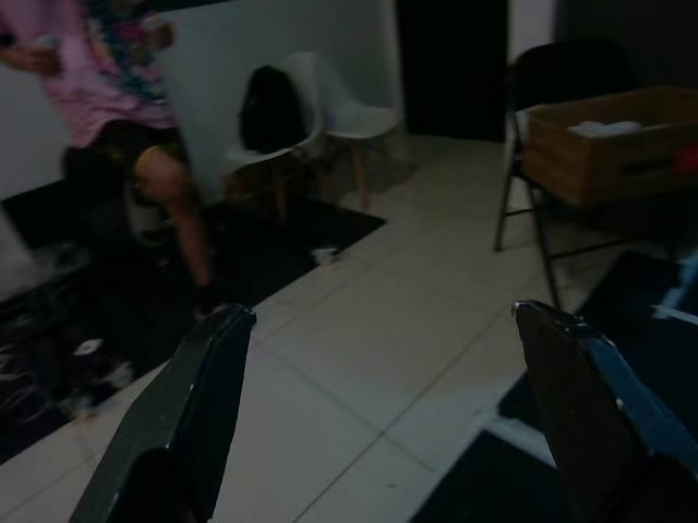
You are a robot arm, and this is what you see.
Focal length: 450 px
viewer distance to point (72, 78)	1219mm.
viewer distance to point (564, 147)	1125mm.
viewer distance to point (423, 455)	1039mm.
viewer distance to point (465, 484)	963mm.
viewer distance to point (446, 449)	1043mm.
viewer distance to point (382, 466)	1035mm.
